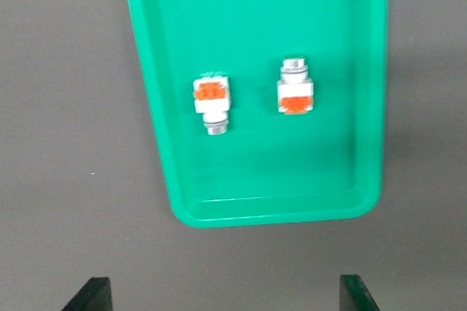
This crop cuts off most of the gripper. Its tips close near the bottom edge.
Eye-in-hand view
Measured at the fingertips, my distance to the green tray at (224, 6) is 14 in.
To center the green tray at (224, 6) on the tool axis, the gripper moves 1 in left and 8 in up.
